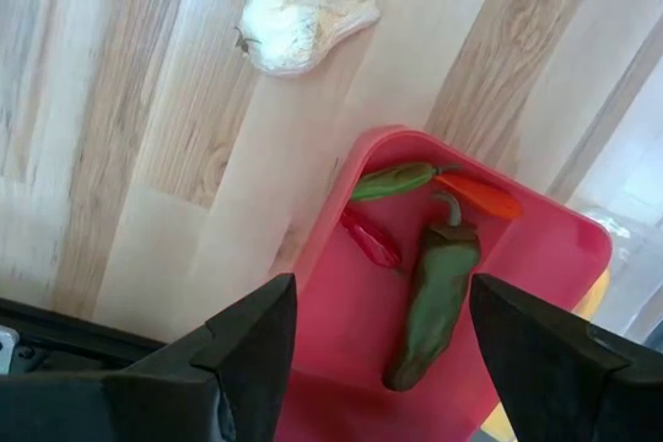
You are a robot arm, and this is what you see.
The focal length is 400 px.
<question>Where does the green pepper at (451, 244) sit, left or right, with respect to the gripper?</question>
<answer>right</answer>
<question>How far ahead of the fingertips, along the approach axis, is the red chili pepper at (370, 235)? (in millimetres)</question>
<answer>115mm</answer>
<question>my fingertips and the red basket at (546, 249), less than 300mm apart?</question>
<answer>yes</answer>
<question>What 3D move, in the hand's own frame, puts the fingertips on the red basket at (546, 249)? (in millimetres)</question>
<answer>97mm to the right; 30mm down; 101mm forward</answer>
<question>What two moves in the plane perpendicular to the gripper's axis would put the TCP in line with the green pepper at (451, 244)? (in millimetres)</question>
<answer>44mm to the right; 26mm down</answer>
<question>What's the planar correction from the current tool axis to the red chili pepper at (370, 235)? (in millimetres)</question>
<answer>2mm to the right; 28mm down</answer>
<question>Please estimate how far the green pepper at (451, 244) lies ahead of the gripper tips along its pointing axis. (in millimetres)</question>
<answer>96mm</answer>
